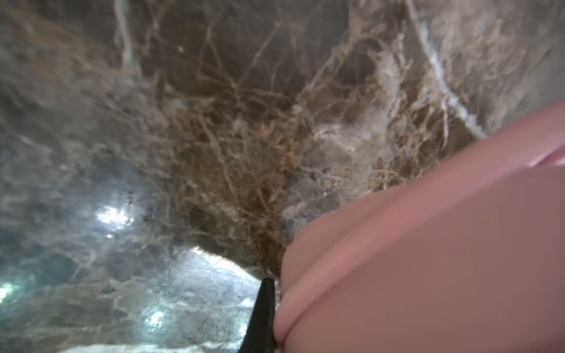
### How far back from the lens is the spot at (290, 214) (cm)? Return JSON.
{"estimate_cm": 9}

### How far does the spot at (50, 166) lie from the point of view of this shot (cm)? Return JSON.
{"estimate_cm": 5}

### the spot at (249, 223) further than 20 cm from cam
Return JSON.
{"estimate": false}

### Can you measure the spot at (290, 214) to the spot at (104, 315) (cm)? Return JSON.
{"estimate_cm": 8}

